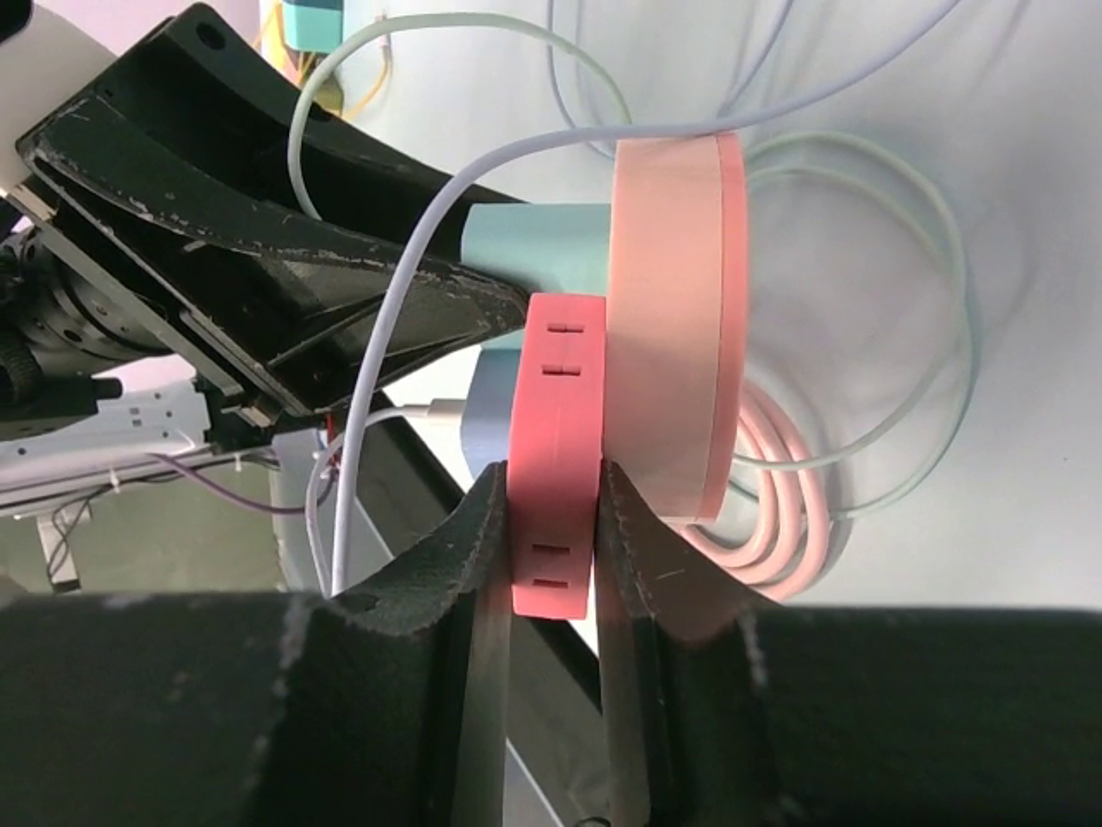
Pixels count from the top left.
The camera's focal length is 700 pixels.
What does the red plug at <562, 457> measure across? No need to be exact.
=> My estimate is 2 centimetres.
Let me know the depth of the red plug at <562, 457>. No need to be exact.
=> The camera is 14 centimetres from the red plug at <562, 457>.
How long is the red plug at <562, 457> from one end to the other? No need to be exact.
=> Roughly 7 centimetres.
